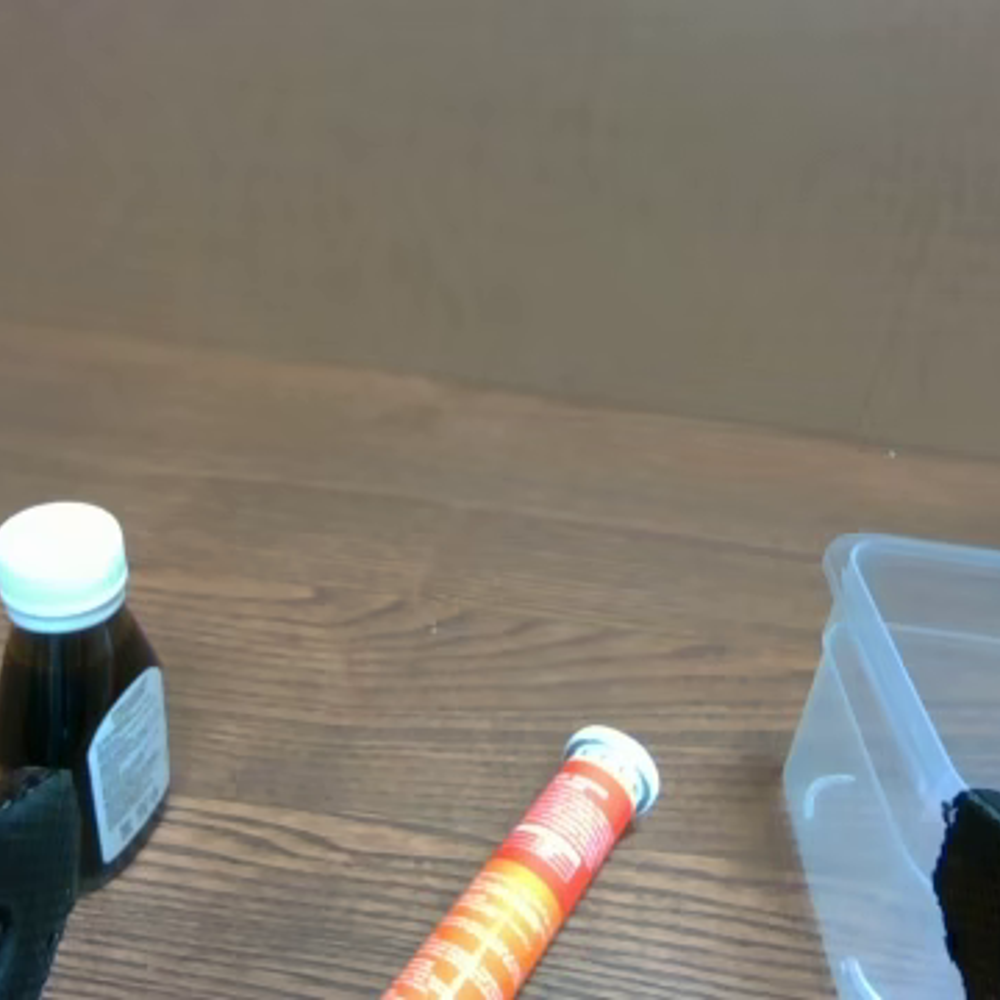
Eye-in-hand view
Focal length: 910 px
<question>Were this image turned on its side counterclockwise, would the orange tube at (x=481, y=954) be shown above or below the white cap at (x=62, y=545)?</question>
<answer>Above.</answer>
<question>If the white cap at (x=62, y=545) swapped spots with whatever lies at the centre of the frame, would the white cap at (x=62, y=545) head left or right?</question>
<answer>Right.</answer>
